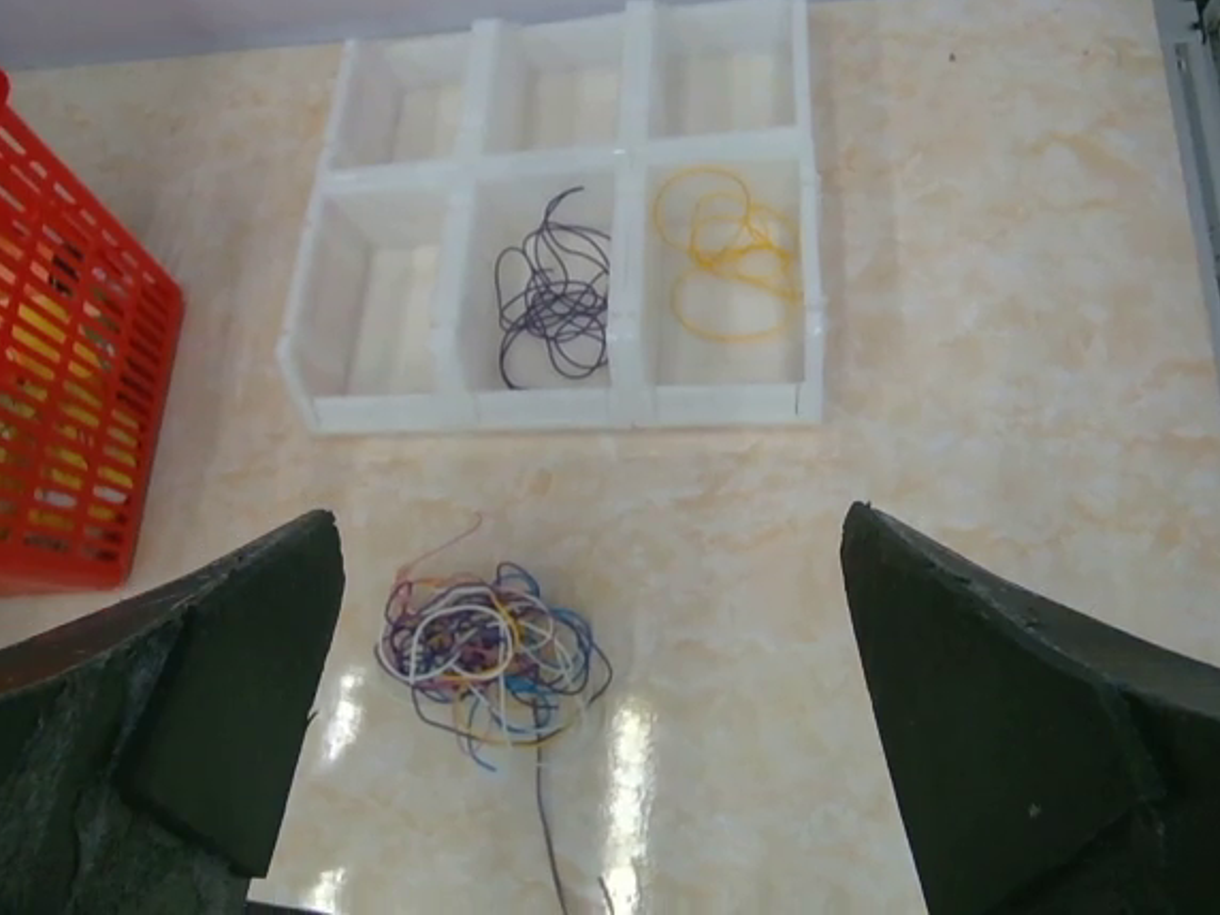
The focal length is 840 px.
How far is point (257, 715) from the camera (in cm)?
11.0
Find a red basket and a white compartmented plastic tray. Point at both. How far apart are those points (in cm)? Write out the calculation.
Red basket: at (56, 318), depth: about 54.8 cm
White compartmented plastic tray: at (459, 131), depth: about 60.9 cm
Gap in the image plane: about 29.4 cm
Depth gap = 60.9 - 54.8 = 6.1 cm
Distance = sqrt(gap in the image plane^2 + depth gap^2) = sqrt(29.4^2 + 6.1^2) = 30.0 cm
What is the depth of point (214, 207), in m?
0.739
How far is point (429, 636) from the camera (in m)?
0.504
